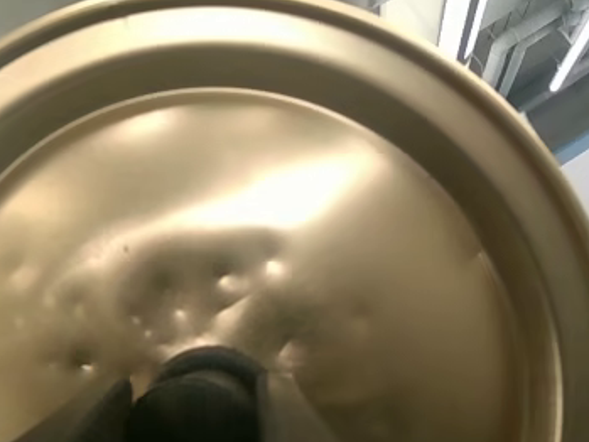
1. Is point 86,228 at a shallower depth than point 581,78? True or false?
True
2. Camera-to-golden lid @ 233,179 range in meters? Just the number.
0.147
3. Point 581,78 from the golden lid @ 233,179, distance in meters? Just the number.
5.538
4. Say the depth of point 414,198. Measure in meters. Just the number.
0.148
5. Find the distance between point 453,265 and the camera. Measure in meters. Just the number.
0.147
